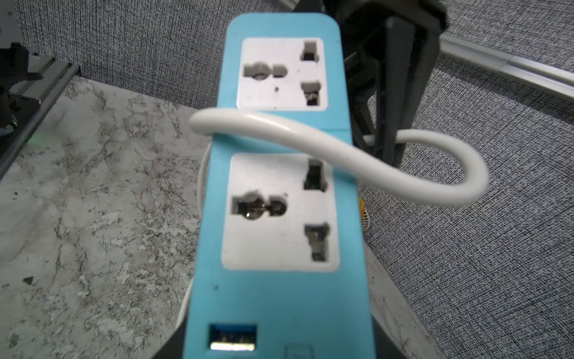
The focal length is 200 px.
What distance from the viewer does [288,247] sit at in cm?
6.1

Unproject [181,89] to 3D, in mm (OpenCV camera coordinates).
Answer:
(-335, -270, 681)

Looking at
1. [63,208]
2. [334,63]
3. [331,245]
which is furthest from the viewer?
[63,208]

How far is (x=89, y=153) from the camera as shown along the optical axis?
1.232ft

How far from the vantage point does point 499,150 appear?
42.7 cm

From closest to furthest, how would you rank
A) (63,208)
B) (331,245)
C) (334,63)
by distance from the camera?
(331,245)
(334,63)
(63,208)

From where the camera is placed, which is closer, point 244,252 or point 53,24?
point 244,252

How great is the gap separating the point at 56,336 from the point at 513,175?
74.9 centimetres

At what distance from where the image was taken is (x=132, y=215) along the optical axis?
13.01 inches

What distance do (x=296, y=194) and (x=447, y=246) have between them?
59.5cm

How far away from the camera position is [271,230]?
6.3 centimetres

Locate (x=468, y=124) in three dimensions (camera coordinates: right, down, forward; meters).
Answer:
(0.444, -0.109, 0.472)

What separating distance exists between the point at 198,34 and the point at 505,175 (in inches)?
33.29

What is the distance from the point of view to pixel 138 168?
1.326 ft

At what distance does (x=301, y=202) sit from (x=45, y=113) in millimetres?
576

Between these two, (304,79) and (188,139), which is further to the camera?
(188,139)

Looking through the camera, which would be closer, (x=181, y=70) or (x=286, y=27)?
(x=286, y=27)

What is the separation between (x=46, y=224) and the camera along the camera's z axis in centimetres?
26.6

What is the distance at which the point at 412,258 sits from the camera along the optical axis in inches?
20.89

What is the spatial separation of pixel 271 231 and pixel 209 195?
23 mm

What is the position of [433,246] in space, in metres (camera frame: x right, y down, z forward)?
(0.385, 0.167, 0.501)

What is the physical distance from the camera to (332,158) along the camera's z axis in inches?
2.46

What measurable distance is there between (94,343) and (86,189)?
21.8 centimetres
